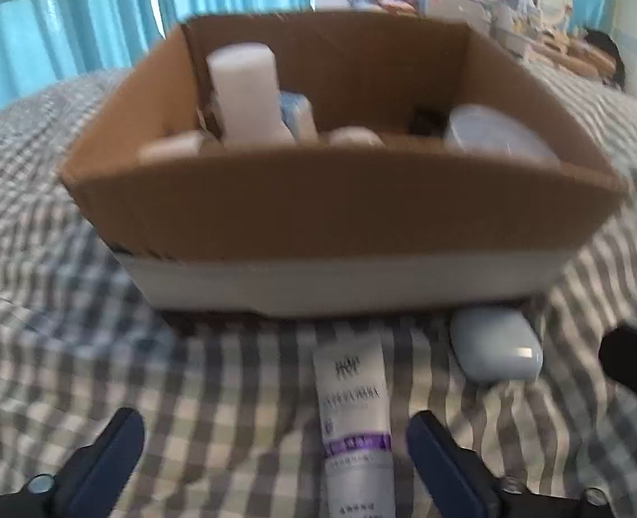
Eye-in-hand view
Query: farther from camera: the spot at pixel [57, 148] or the spot at pixel [173, 96]?
Result: the spot at pixel [57, 148]
Query: farther from camera: the spot at pixel [274, 104] or the spot at pixel [529, 238]?
Result: the spot at pixel [274, 104]
Query: farther from camera: the spot at pixel [385, 305] or the spot at pixel [416, 98]?
Result: the spot at pixel [416, 98]
Query: How far from the camera would you say the spot at pixel [143, 459] is?
Result: around 112 millimetres
Query: How far apart are the spot at pixel [529, 238] and the spot at pixel [416, 98] in real space, point to point?
Result: around 191 millimetres
